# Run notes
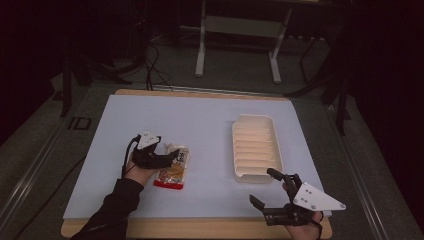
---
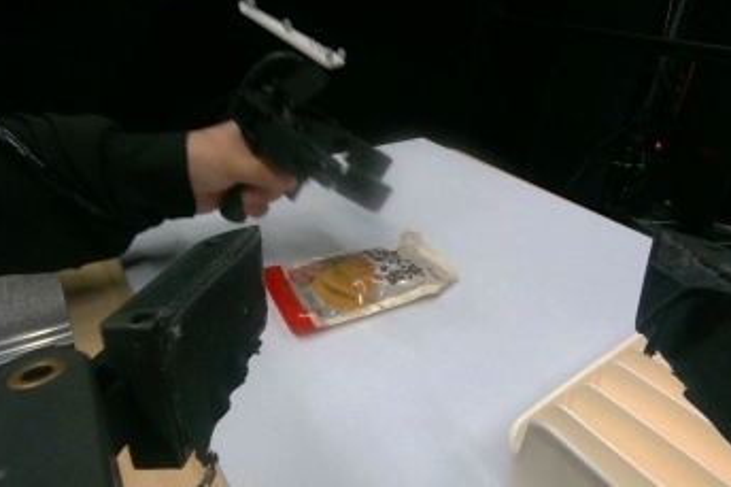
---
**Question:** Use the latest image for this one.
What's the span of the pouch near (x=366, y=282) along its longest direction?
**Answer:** 16.2 cm

